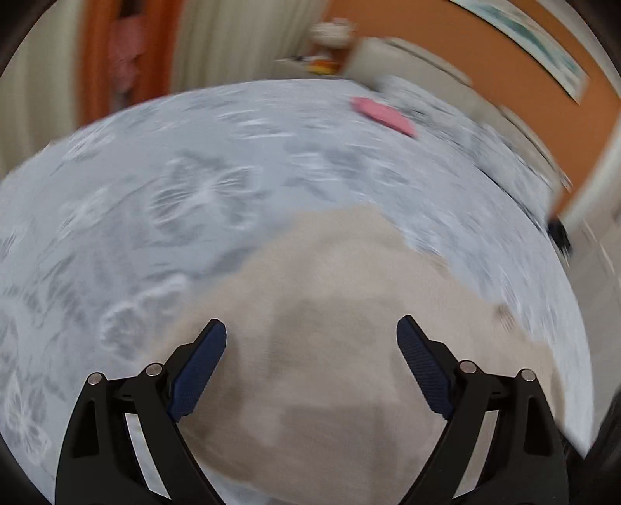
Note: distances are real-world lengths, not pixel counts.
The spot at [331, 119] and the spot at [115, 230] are 521 mm apart.
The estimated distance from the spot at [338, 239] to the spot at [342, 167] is 199 mm.
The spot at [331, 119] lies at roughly 519 mm from the camera.
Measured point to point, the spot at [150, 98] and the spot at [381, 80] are 1312 mm apart.
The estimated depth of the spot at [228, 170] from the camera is 265 mm.
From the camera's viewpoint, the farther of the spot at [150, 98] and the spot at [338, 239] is the spot at [150, 98].
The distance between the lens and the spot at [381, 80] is 1151 mm.
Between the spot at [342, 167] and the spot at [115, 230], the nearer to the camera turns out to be the spot at [115, 230].
